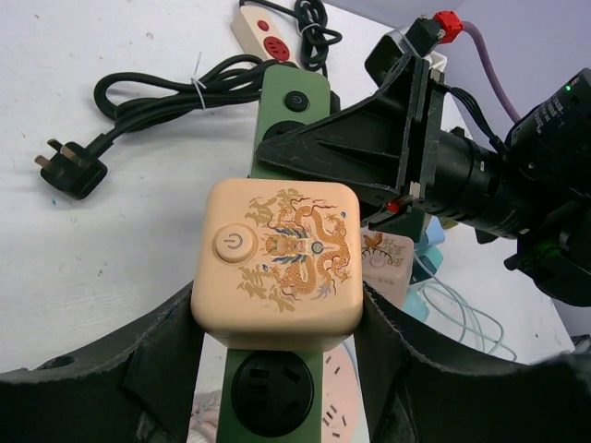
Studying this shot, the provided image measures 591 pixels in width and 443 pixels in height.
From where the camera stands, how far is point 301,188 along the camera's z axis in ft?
0.400

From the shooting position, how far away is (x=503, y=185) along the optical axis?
240mm

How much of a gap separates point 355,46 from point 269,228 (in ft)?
1.956

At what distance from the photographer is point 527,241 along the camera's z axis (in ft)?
0.859

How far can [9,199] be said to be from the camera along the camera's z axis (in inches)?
9.96

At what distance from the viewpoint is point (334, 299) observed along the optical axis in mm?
111

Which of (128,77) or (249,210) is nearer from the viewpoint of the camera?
(249,210)

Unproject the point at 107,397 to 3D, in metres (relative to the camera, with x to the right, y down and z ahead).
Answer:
(-0.037, 0.033, 0.067)

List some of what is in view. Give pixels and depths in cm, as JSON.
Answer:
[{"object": "loose plug", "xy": [68, 172], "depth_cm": 25.9}]

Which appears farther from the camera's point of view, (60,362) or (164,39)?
(164,39)

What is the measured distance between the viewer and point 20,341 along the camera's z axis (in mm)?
228

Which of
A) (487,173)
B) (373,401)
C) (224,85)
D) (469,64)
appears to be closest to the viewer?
(373,401)

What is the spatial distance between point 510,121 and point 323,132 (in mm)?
689

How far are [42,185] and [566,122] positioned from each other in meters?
0.354

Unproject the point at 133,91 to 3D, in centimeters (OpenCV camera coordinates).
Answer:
(-16.1, -12.7, 34.2)

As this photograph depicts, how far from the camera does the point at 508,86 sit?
73.3cm

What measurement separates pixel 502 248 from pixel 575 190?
0.452 m

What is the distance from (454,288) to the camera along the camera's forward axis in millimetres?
507
